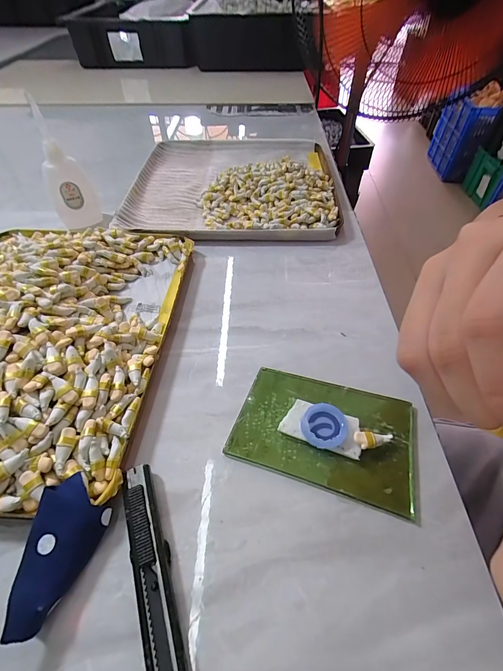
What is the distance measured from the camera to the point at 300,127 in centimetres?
57.1

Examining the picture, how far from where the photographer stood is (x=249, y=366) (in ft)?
0.744

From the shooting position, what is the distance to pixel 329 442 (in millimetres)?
181

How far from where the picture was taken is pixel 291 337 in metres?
0.245

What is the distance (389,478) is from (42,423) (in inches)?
7.64

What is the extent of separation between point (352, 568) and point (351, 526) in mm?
18

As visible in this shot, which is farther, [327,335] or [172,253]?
[172,253]

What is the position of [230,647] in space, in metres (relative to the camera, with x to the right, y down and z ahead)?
(-0.009, 0.134, 0.135)

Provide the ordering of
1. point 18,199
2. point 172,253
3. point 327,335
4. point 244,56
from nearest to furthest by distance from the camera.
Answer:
point 327,335
point 172,253
point 18,199
point 244,56

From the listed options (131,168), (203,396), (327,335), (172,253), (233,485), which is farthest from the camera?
(131,168)

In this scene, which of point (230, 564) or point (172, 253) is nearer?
point (230, 564)

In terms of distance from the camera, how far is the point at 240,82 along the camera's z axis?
767 millimetres

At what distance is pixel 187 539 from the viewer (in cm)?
16.1

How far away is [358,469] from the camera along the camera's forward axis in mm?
177

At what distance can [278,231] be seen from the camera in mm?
314

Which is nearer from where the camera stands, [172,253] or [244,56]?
[172,253]

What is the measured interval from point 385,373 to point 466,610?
0.409 ft

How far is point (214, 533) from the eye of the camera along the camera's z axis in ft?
0.532

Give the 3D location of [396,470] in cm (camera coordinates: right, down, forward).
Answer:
(8.1, 7.6, 17.7)

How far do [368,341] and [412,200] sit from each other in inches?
76.11

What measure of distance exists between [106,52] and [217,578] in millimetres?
1029

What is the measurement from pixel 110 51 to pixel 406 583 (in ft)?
3.464

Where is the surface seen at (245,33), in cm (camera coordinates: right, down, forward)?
(-1.2, -60.6, 63.4)
